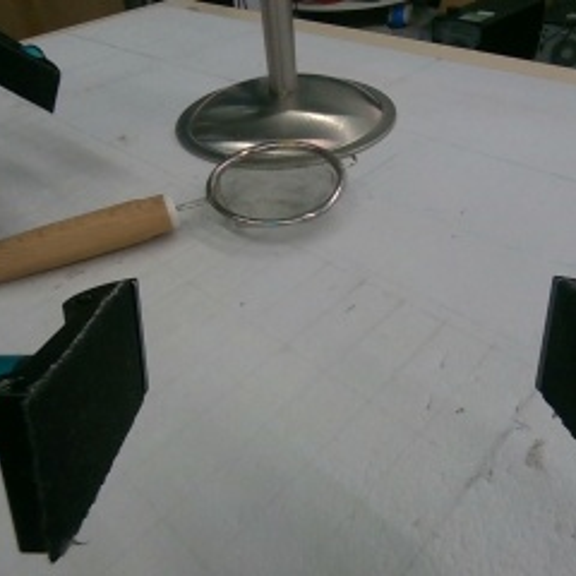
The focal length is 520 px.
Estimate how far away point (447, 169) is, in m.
0.285
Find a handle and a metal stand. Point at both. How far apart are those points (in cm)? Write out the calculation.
Handle: pixel (123, 224), depth ~ 23.9 cm
Metal stand: pixel (332, 114), depth ~ 33.7 cm
Gap in the image plane ~ 13.3 cm
Depth gap = 33.7 - 23.9 = 9.8 cm
Distance = sqrt(gap in the image plane**2 + depth gap**2) = sqrt(13.3**2 + 9.8**2) = 16.5 cm
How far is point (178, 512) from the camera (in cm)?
14.8
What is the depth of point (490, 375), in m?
0.176
